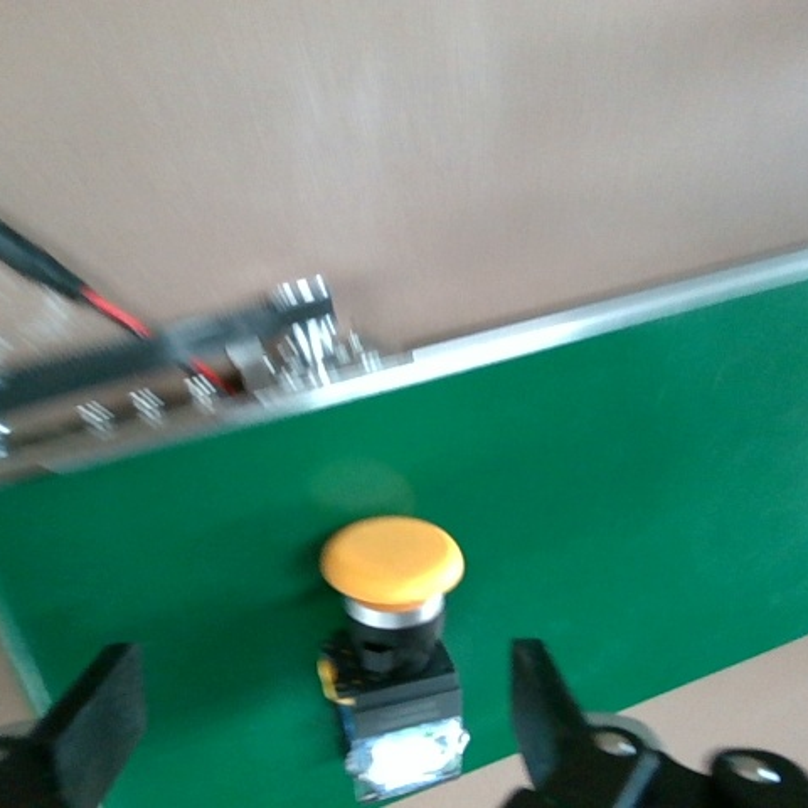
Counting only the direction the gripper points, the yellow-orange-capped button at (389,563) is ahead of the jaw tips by 24 millimeters.
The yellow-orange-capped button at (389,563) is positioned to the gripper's right.
